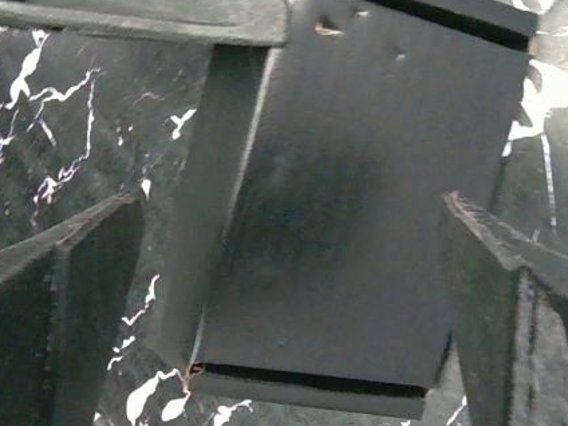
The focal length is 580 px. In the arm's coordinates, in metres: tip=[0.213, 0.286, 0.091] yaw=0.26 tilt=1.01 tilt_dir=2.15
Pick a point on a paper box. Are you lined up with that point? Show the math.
Paper box: at (350, 173)
Going straight down, the gripper lands at: (323, 203)
Gap right in the image ~ 0.005 m
Gap up in the image ~ 0.009 m
Image right, in the arm's axes = (cos(yaw), sin(yaw)) = (cos(0.26), sin(0.26)) = (0.966, 0.257)
Image up, in the arm's axes = (-sin(yaw), cos(yaw)) = (-0.257, 0.966)
Move = gap right * image right + gap up * image up = 0.005 * (0.966, 0.257) + 0.009 * (-0.257, 0.966) = (0.003, 0.010) m
New position = tip + move = (0.213, 0.286) + (0.003, 0.010) = (0.216, 0.296) m
Length of the move = sqrt(0.003**2 + 0.010**2) = 0.010 m
Lined up (within 0.02 m)? 0.010 < 0.02, so yes
